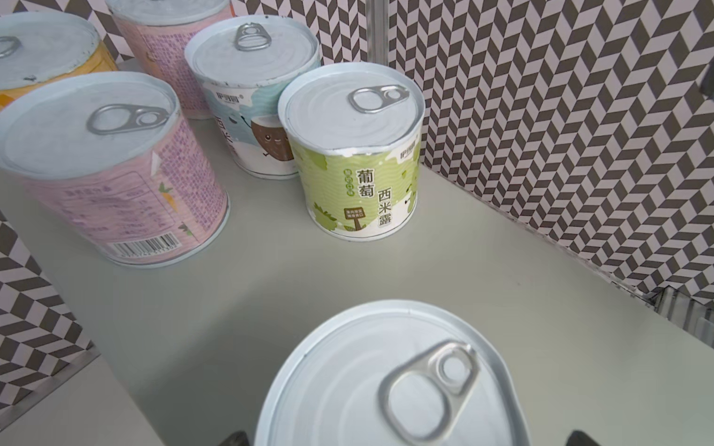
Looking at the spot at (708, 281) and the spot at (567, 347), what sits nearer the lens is the spot at (567, 347).
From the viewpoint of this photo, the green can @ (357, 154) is 16 cm away.
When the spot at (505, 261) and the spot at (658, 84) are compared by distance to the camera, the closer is the spot at (505, 261).
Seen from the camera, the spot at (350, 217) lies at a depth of 19 cm.
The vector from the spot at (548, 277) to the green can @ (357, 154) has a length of 13 cm.
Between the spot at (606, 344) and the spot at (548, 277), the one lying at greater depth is the spot at (548, 277).
